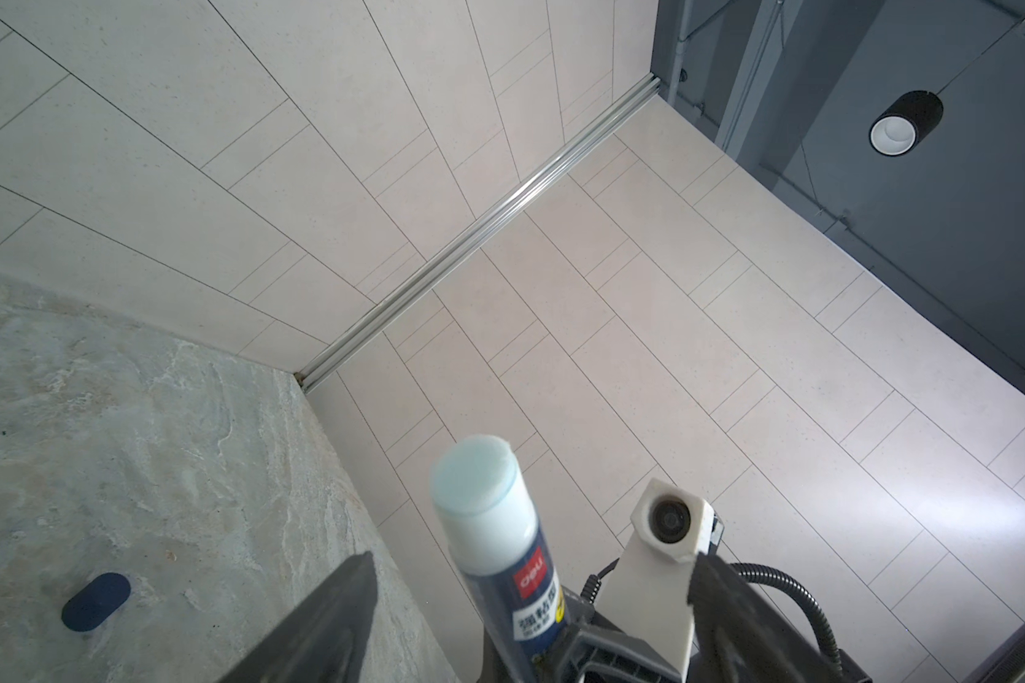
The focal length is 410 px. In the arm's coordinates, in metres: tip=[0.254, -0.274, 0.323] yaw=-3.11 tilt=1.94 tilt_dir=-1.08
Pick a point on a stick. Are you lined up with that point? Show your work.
Stick: at (499, 539)
Spot straight below the gripper: below the image
Gap right in the image ≈ -0.009 m
Gap up in the image ≈ 0.010 m
Image right, in the arm's axes = (cos(yaw), sin(yaw)) = (cos(-3.11), sin(-3.11)) = (-1.000, -0.032)
Image up, in the arm's axes = (-sin(yaw), cos(yaw)) = (0.032, -1.000)
Move = gap right * image right + gap up * image up = -0.009 * (-1.000, -0.032) + 0.010 * (0.032, -1.000) = (0.009, -0.010) m
New position = tip + move = (0.254, -0.274) + (0.009, -0.010) = (0.263, -0.284) m
Length of the move = sqrt(0.009^2 + (-0.010)^2) = 0.013 m
Lined up (within 0.02 m)? 0.013 < 0.02, so yes
